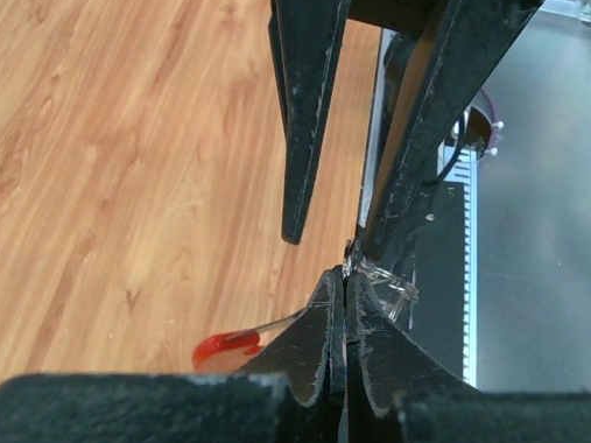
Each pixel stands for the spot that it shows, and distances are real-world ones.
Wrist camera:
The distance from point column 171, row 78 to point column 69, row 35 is 6 inches.
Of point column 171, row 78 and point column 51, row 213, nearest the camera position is point column 51, row 213.
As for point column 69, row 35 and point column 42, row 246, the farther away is point column 69, row 35.
